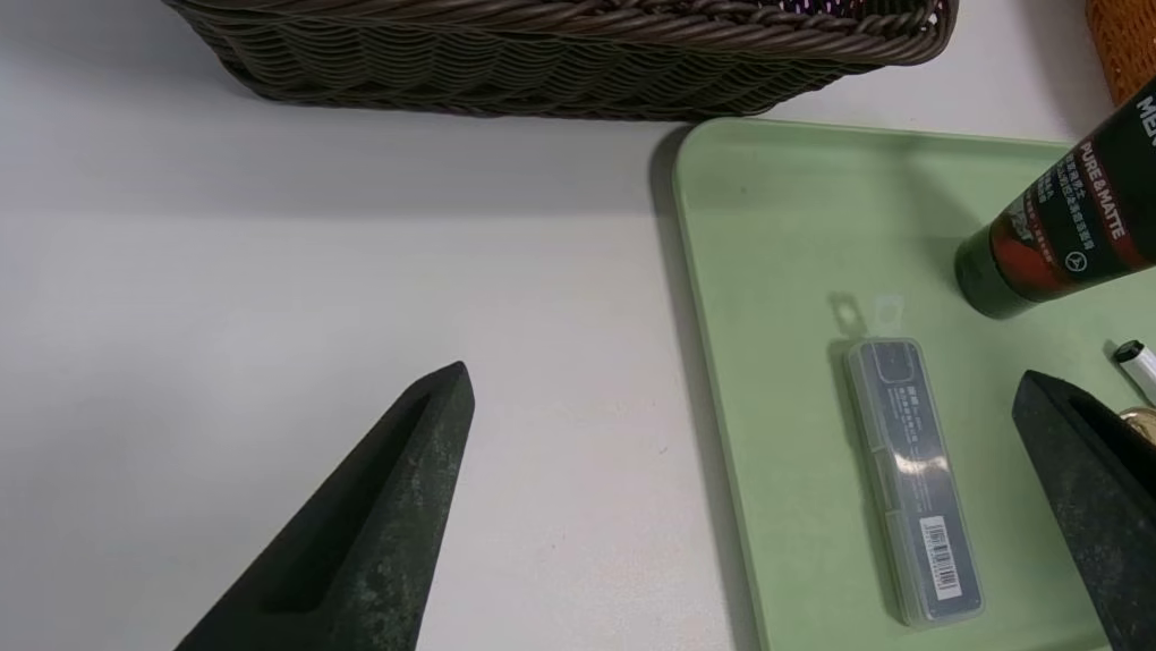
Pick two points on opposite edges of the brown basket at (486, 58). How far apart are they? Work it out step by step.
Actual size ≈ 25.6 cm
Edges: (220, 60), (928, 60)
Size in pixels = 928 − 220 = 708 px
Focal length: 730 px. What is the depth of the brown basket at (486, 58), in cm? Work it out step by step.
Depth = focal length × actual size / size in pixels = 730 × 25.6 / 708 = 26.4 cm
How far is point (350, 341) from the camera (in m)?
0.265
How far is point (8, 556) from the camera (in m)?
0.215
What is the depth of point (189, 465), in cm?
23.7
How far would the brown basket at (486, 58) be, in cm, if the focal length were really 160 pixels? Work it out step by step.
Depth = focal length × actual size / size in pixels = 160 × 25.6 / 708 = 5.8 cm
